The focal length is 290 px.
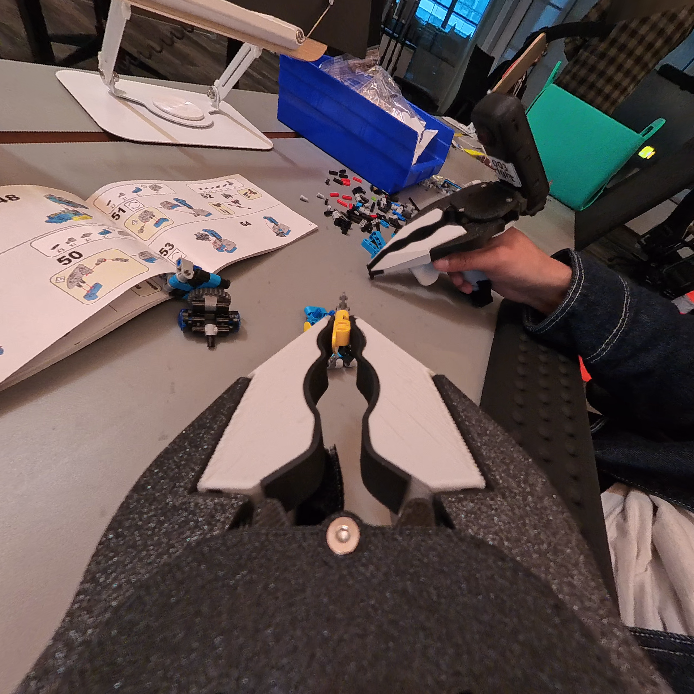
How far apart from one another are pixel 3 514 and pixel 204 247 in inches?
7.96

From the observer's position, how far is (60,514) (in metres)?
0.132

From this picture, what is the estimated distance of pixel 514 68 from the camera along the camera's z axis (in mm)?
1117

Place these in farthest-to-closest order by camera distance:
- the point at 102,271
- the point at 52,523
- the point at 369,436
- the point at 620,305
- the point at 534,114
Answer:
the point at 534,114 > the point at 620,305 > the point at 102,271 > the point at 52,523 > the point at 369,436

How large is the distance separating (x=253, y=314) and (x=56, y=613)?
188 mm

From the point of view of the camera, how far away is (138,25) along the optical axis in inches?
90.25

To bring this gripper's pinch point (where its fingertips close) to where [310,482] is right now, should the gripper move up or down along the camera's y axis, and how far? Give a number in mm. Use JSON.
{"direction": "down", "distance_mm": 48}

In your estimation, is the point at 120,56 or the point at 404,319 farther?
the point at 120,56

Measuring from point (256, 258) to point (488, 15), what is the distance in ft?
22.995

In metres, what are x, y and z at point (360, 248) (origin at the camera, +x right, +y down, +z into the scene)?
(0.017, -0.126, 0.372)

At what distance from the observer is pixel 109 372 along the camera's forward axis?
0.578 feet

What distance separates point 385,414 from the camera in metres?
0.081

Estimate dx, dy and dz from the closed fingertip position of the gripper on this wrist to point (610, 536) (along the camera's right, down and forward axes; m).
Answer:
(0.242, 0.188, 0.115)

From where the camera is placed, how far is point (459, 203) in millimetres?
310

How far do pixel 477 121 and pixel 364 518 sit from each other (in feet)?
1.081

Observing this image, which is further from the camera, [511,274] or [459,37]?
[459,37]

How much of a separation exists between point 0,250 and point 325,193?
355mm

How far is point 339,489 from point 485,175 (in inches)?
42.90

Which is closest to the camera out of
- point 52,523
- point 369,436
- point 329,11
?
point 369,436

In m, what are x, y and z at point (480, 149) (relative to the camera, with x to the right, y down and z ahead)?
(0.545, -0.810, 1.192)

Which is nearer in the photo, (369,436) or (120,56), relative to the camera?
(369,436)

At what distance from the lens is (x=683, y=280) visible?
286.9 cm

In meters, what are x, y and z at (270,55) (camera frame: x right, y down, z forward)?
(-0.933, -3.571, 3.571)

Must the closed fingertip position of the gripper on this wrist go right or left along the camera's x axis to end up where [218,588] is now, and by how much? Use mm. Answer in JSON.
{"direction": "left", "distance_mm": 20}

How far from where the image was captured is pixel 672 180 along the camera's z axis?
0.751 meters

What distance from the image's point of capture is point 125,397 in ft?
0.561

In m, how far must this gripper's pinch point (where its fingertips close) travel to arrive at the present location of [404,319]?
0.176
